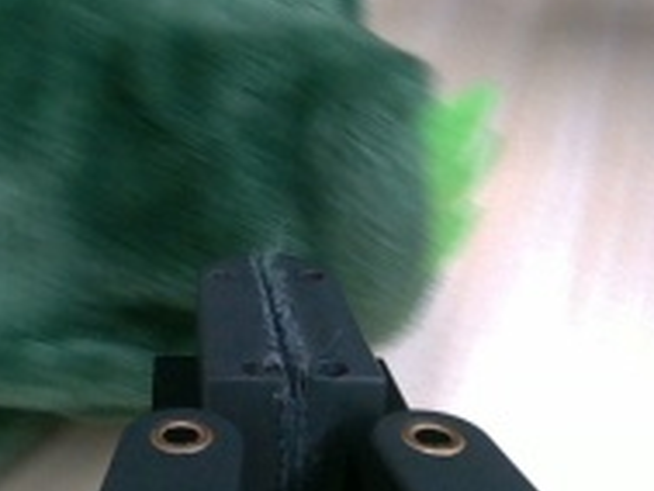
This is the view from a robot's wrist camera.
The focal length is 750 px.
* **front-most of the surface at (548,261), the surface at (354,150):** surface at (354,150)
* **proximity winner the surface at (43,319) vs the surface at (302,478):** surface at (302,478)
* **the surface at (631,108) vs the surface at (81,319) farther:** surface at (631,108)
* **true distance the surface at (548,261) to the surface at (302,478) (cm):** 15.4
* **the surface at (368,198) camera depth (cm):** 10.3
